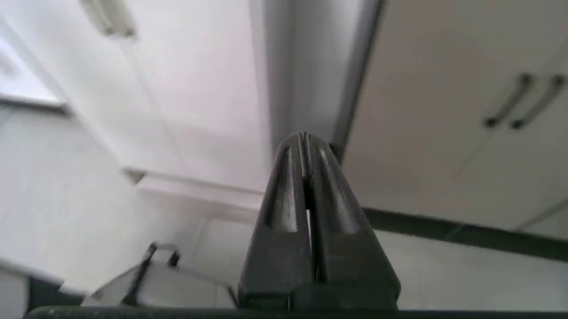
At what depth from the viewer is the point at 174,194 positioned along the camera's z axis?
0.97m
